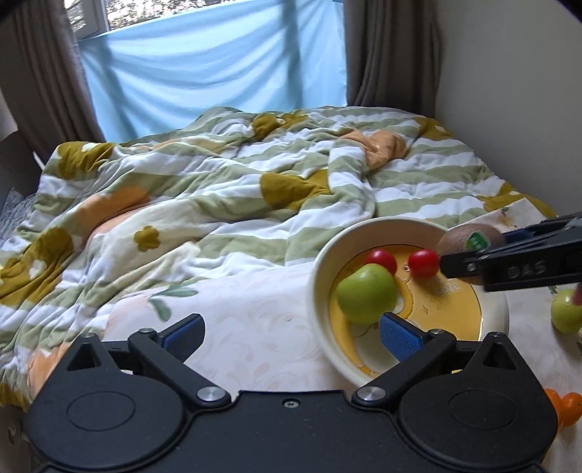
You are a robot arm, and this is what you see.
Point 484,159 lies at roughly 860 millimetres from the camera.
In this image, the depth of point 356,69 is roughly 1042 millimetres.
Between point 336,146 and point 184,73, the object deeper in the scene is point 184,73.
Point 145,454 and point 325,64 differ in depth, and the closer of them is point 145,454.
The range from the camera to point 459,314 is 228 millimetres.
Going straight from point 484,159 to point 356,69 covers 714 millimetres.
